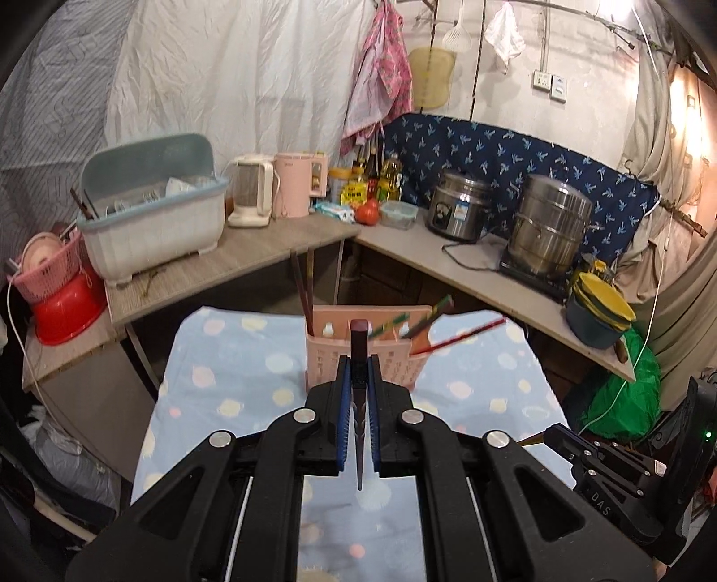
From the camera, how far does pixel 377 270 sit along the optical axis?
1.097 m

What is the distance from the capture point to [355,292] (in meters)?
1.219

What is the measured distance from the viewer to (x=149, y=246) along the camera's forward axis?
19.41 inches

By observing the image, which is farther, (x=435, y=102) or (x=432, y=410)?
(x=435, y=102)

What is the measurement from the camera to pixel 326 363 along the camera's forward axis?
1.202 ft

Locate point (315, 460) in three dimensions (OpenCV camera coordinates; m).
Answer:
(-0.012, 0.045, 0.063)

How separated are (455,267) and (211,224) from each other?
73.7cm

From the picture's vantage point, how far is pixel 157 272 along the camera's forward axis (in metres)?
0.543

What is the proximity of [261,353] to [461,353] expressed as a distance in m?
0.392

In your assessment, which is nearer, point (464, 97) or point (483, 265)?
point (483, 265)

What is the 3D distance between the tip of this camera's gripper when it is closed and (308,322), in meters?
0.227

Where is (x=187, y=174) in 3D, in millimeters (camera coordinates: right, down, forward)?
(-499, -338, 639)

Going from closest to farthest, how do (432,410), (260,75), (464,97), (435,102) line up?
(432,410)
(260,75)
(464,97)
(435,102)

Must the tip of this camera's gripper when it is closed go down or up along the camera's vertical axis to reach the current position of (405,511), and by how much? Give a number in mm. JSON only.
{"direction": "down", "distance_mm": 255}

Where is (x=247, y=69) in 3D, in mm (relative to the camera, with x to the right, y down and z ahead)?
(-371, -737, 640)

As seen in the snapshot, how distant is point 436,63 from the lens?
106.6 cm

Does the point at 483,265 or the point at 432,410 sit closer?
the point at 432,410

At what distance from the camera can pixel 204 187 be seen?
0.540 m

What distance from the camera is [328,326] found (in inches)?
15.80

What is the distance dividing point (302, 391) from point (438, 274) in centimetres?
54.9

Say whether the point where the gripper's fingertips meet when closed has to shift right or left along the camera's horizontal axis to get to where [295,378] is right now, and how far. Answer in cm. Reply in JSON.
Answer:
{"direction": "left", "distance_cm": 10.5}

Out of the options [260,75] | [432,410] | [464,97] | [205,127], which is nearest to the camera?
[432,410]

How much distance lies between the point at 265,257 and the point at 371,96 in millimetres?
1032

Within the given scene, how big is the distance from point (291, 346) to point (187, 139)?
613 millimetres

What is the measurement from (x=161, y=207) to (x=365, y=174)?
865mm

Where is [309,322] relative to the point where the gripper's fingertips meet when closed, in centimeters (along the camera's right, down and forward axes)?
(-6.2, 0.6, 21.8)

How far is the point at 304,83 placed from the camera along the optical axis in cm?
88.7
